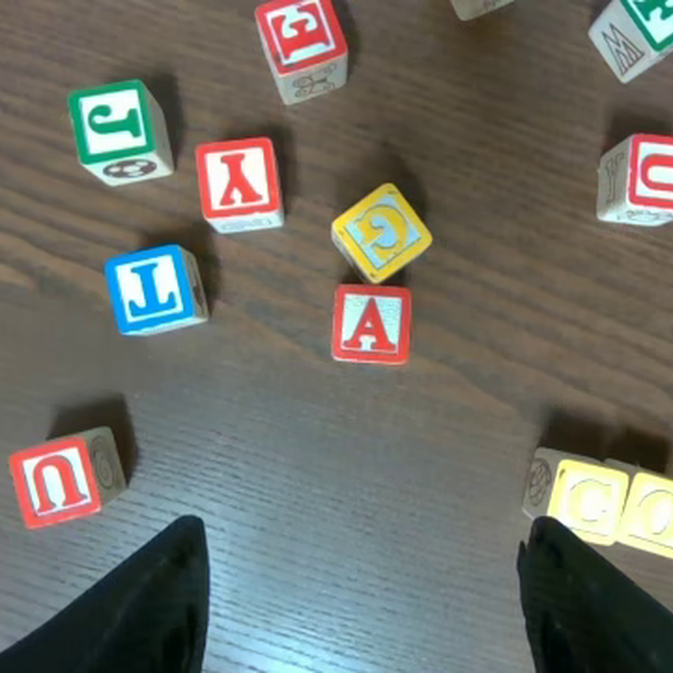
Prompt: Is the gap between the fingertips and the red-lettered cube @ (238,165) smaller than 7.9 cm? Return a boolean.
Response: false

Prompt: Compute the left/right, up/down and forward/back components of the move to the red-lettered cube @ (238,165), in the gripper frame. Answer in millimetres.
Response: 48 mm to the left, 28 mm up, 173 mm forward

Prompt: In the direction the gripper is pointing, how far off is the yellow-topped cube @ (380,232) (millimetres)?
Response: 164 mm

